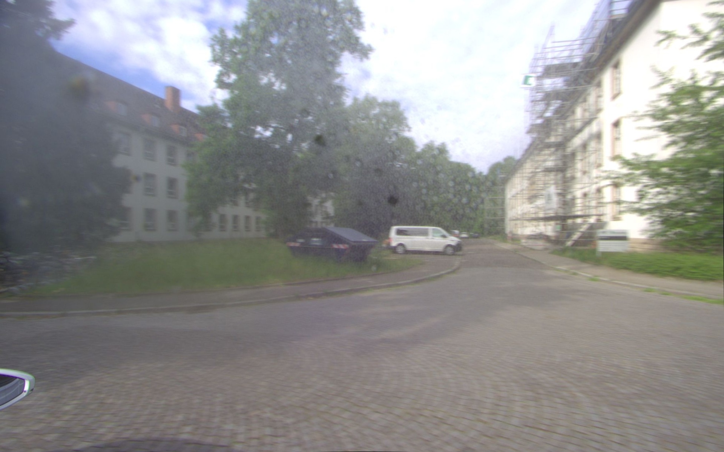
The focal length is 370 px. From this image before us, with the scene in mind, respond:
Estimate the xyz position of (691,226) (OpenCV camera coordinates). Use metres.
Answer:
(12.24, -0.22, 13.78)

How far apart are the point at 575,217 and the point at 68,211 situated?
32.3m

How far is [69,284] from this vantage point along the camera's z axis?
10040 millimetres

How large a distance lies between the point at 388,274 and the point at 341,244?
204 centimetres

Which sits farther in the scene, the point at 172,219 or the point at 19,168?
the point at 172,219

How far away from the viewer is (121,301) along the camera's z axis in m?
8.76

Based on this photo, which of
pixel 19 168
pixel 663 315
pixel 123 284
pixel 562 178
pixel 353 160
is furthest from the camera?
pixel 353 160

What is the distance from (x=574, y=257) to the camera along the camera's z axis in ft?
63.8

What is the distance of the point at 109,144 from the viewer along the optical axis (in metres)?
21.3

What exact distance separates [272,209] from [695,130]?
29996mm

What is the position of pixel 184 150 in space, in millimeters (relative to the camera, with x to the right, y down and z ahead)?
(-20549, -9084, 42665)

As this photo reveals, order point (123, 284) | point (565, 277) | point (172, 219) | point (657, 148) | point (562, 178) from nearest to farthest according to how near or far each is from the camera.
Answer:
point (123, 284), point (565, 277), point (657, 148), point (562, 178), point (172, 219)

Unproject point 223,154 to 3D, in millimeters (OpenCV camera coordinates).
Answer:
(-11452, -6215, 30386)

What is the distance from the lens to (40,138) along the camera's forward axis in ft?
54.7

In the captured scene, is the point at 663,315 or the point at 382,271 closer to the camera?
the point at 663,315

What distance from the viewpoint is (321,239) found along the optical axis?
46.2ft

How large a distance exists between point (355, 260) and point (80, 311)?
8.20 m

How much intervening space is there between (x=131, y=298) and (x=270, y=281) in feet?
11.5

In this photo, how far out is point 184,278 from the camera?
1048 cm

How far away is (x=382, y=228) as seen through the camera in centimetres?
4376

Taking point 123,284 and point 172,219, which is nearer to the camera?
point 123,284

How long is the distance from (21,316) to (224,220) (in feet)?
145

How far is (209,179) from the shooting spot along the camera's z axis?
29399 mm
